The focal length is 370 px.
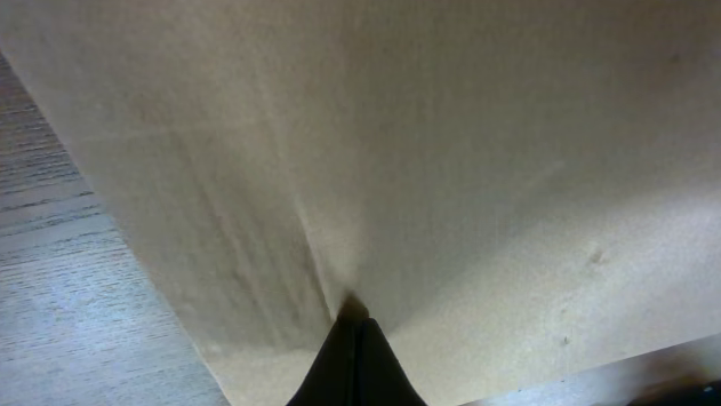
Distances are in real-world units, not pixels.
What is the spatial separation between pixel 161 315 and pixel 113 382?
0.066 metres

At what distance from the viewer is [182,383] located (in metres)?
0.240

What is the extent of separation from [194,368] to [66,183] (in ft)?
0.448

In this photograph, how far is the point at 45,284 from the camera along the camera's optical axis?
187 mm

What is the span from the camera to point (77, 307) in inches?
7.78

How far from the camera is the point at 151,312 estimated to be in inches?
8.17

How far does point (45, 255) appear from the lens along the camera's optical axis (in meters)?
0.180

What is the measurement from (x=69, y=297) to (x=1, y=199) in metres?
0.060

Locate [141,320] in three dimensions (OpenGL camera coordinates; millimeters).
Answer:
(-124, -67, -209)

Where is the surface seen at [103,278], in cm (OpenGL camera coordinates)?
(-13.3, -3.9, -19.1)

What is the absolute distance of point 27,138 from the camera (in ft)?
0.499

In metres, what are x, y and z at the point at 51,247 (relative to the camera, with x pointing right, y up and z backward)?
(-0.148, -0.021, -0.178)

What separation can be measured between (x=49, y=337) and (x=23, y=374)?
0.116ft

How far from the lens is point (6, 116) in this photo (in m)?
0.147

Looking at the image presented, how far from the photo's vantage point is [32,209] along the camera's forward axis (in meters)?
0.167

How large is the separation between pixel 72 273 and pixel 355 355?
184mm

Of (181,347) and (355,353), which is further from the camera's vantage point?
(181,347)

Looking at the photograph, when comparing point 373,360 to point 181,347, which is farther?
point 181,347

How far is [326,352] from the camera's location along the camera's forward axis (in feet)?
0.236

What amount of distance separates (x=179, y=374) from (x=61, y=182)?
14.0 centimetres
